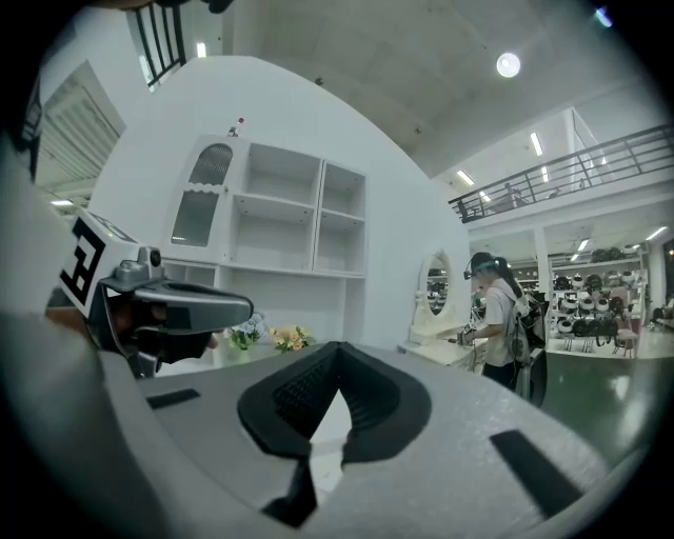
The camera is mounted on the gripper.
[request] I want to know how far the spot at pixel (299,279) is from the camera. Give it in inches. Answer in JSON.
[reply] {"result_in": 37.4}
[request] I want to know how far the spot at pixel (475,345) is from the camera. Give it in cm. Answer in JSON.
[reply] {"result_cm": 99.3}
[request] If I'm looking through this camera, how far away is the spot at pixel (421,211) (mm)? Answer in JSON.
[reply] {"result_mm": 1465}
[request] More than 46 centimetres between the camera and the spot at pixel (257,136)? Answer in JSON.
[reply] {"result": true}
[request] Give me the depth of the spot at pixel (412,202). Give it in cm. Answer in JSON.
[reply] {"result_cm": 141.2}
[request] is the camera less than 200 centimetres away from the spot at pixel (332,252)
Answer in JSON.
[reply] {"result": true}
